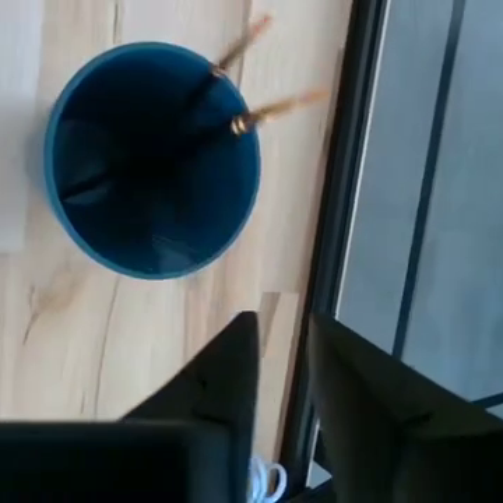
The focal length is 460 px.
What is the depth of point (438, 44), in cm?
174.9
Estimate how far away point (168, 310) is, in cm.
32.0
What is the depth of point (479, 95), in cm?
196.5
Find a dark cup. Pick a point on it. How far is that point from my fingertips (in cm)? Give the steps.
Where the fingertips would meet: pixel (286, 330), depth ≈ 10.9 cm
Dark cup: pixel (193, 176), depth ≈ 21.2 cm
Forward = object depth - fingertip depth = 21.2 - 10.9 = 10.3 cm
Right of the fingertips ≈ -3.3 cm
Down from the fingertips ≈ -5.4 cm
Total distance = √(forward² + right² + down²) = √(10.3² + (-3.3)² + (-5.4)²) = 12.1 cm
